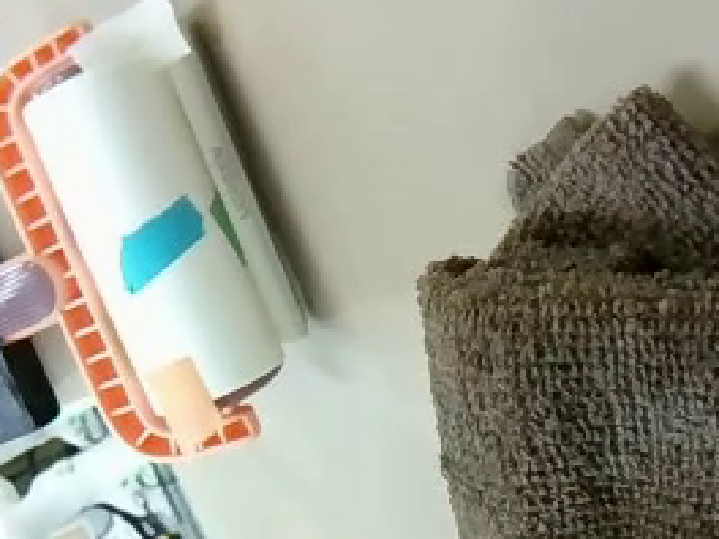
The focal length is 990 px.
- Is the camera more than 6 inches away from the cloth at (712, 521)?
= no
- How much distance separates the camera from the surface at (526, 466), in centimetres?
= 12.5
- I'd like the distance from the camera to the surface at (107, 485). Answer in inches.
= 78.0
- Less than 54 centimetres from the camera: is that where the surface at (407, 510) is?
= yes
